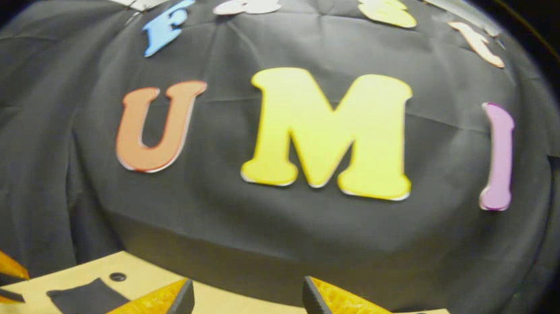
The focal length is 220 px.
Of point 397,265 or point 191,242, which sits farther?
point 191,242

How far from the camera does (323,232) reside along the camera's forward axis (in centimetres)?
46.5

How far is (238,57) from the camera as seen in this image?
0.595 meters

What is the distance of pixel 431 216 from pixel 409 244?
0.299 feet

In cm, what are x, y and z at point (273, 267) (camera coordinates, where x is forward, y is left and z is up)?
(49.0, 1.0, -32.1)

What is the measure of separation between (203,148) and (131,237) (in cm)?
46.1

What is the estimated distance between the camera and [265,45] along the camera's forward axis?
56.7 cm

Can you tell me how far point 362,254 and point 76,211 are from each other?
104.9 centimetres

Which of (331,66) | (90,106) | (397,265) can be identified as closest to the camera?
(397,265)

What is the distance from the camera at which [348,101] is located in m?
0.486

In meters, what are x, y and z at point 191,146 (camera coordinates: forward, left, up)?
(0.564, 0.242, 0.040)

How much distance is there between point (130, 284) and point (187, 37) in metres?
1.000

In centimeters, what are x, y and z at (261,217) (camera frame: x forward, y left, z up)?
(50.2, 4.4, -16.5)

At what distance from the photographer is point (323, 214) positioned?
1.543ft

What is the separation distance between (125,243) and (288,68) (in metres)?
0.869

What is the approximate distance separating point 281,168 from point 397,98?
13.90 inches

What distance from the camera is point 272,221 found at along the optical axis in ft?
1.623

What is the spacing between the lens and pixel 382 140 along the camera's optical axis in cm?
45.7

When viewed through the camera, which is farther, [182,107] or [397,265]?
[182,107]

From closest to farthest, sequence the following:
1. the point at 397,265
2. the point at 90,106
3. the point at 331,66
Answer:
the point at 397,265, the point at 331,66, the point at 90,106

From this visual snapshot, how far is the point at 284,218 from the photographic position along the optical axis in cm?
49.0

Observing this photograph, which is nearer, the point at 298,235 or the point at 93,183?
the point at 298,235

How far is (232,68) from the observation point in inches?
23.13
